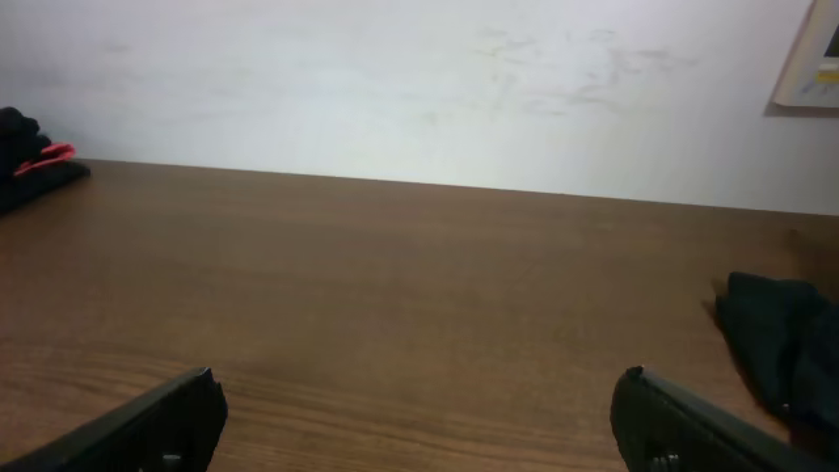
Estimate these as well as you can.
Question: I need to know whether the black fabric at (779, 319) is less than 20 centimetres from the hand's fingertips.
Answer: No.

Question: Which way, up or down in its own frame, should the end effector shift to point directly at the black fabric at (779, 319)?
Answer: Down.

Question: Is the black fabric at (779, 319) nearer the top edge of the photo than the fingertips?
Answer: Yes.

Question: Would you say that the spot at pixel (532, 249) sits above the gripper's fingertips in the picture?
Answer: Yes.

